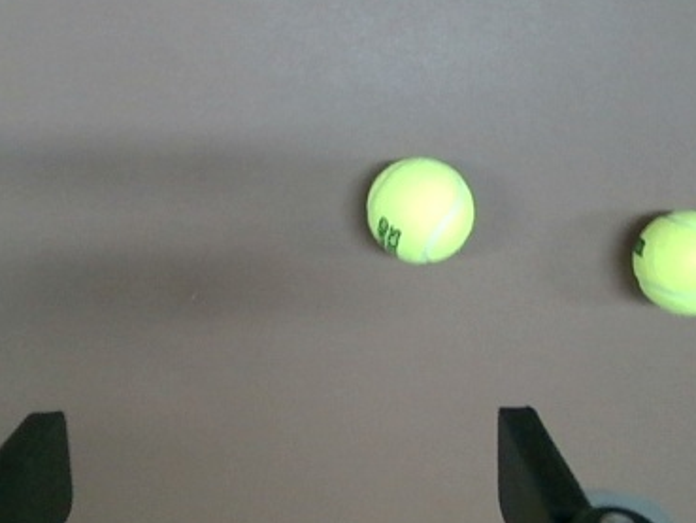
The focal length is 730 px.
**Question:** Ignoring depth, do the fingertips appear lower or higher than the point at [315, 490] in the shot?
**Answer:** Higher.

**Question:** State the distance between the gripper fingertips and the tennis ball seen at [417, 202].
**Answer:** About 12 inches.

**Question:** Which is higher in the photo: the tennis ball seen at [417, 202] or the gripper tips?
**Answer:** The tennis ball seen at [417, 202].

